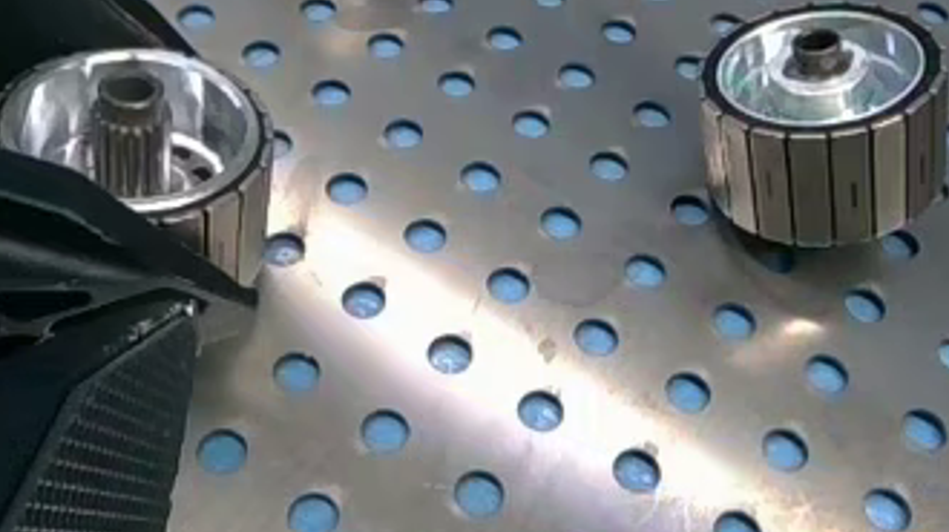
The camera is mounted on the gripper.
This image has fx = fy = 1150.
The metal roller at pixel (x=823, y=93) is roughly 0.035 m across.
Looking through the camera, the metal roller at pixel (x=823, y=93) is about 0.174 m away.
